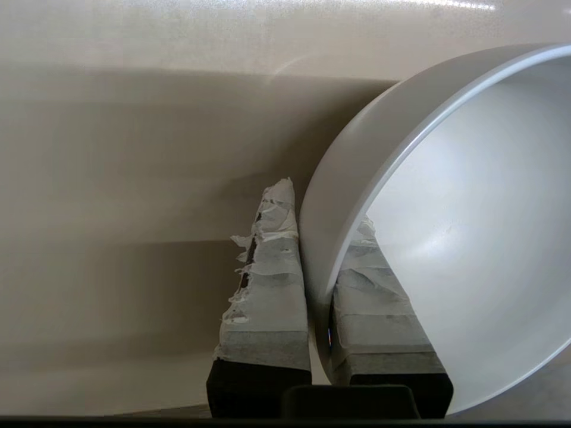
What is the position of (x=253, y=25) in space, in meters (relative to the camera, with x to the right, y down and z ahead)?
(-0.012, -0.069, 0.141)

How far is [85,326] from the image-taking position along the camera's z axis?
0.556 ft

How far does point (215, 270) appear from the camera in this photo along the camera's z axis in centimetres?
17.5

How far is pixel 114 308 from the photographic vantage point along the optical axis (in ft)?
0.557

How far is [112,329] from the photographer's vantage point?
0.174m

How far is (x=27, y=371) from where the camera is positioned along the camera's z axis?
171mm

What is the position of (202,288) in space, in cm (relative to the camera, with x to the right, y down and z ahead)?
(-3.8, 3.4, 17.8)

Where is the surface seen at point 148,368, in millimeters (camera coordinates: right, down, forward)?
(-68, 77, 188)

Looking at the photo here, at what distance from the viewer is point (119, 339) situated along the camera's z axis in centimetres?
17.7

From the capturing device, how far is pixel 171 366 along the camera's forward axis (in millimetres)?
190

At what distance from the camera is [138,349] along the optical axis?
0.183 m

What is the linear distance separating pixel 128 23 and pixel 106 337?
133 mm

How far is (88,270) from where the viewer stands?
0.518 ft
